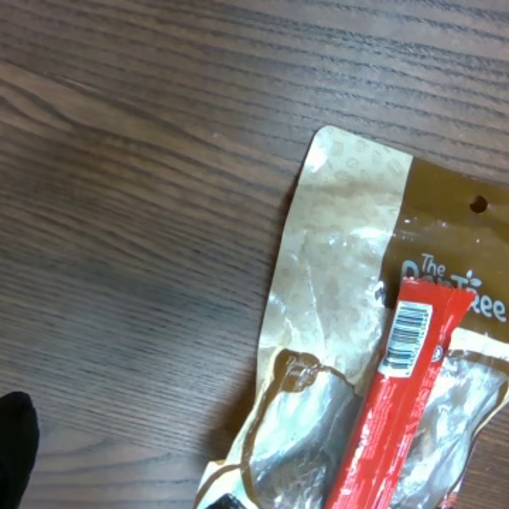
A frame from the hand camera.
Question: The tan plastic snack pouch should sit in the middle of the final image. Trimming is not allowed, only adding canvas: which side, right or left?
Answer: Right

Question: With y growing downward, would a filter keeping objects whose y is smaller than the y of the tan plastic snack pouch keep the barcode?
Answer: No

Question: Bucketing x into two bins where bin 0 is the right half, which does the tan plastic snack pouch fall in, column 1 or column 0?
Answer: Column 0

